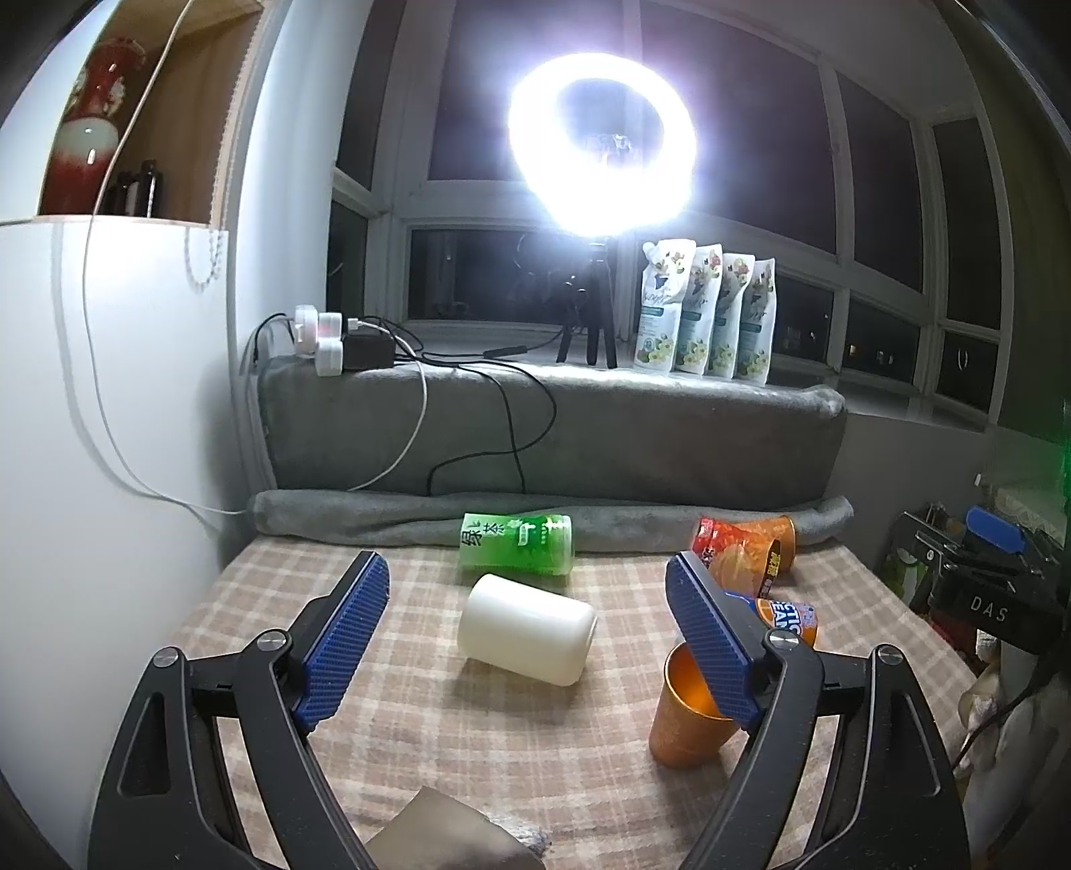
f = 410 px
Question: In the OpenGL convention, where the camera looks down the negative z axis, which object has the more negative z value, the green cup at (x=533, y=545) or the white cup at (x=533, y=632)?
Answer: The green cup

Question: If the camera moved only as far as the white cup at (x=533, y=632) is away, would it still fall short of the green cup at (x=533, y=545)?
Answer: Yes

